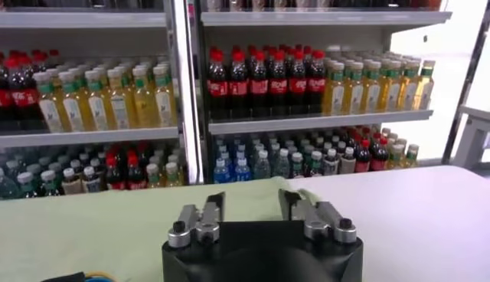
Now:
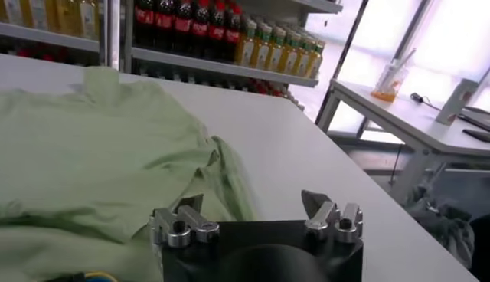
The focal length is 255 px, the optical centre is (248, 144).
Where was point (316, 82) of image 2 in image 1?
[431, 112]
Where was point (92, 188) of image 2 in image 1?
out of view
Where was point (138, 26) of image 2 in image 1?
[214, 100]
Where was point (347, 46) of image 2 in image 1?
[474, 59]
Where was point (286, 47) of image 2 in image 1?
[384, 80]
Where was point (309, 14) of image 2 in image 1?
[392, 35]
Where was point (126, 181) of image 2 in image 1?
out of view
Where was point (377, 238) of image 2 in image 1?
out of view
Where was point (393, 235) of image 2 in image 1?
out of view
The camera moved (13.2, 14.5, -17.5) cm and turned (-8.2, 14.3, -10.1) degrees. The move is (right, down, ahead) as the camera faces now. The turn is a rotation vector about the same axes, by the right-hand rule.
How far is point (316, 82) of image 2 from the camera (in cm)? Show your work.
Same point in image 1: (431, 112)
Lens distortion: small
Corrected for the turn = (431, 112) rotated by (8.2, -14.3, 10.1) degrees = (356, 105)
Disparity in x = 356 - 316 = 40 px
Pixels from centre = 356 - 248 = 108 px
Depth = (focal length * move right - pixels from centre * move ahead) / disparity = (255 * 13.2 - 108 * (-17.5)) / 40 = (3366 - (-1890)) / 40 = 5256 / 40 = 131.4 cm
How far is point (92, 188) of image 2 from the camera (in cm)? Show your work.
Same point in image 1: out of view, so can't triangulate
Depth by eye: about 24.8 cm
